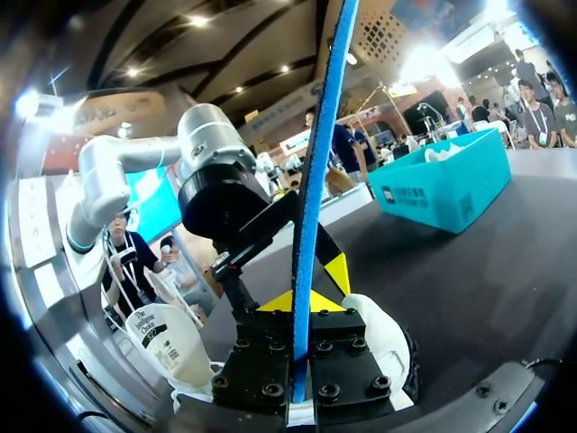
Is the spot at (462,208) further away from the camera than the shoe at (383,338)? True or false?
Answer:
True.
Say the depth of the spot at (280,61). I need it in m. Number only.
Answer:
4.54
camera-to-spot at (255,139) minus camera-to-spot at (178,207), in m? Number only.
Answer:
5.10
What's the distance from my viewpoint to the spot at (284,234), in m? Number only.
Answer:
1.30
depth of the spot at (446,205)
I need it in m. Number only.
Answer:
0.27
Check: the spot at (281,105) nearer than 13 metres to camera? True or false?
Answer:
True.
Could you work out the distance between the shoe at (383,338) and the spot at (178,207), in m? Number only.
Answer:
1.49
